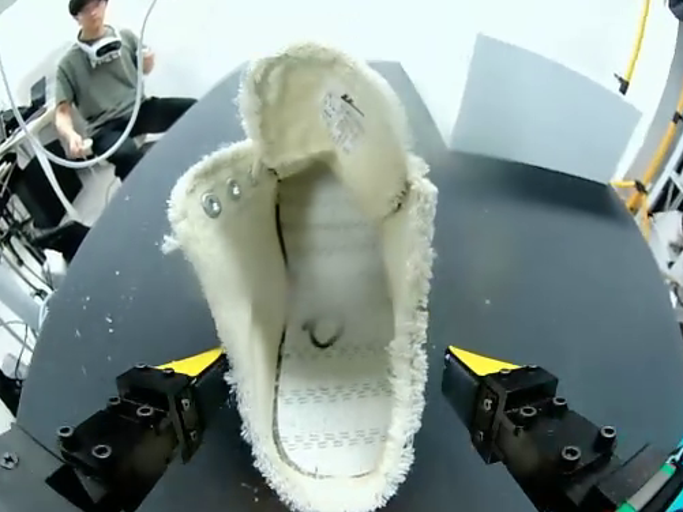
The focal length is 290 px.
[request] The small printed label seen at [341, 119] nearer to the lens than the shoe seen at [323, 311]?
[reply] Yes.
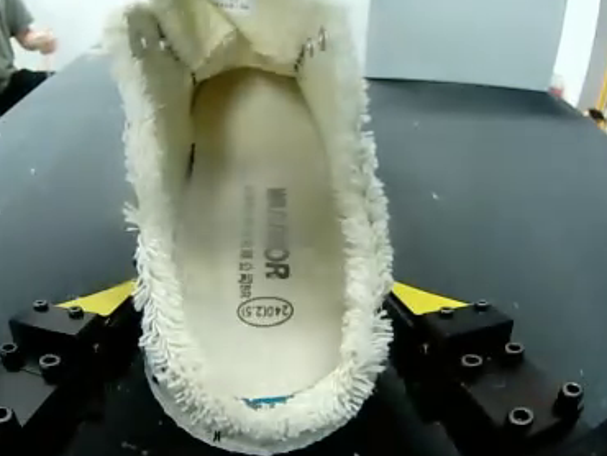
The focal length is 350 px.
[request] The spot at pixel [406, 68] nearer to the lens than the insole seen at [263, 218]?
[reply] No.
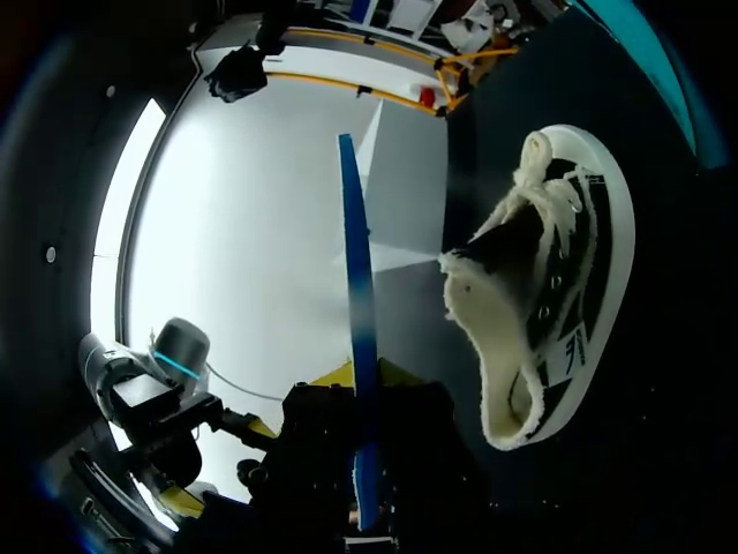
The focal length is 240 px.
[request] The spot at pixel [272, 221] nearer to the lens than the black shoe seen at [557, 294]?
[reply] No.
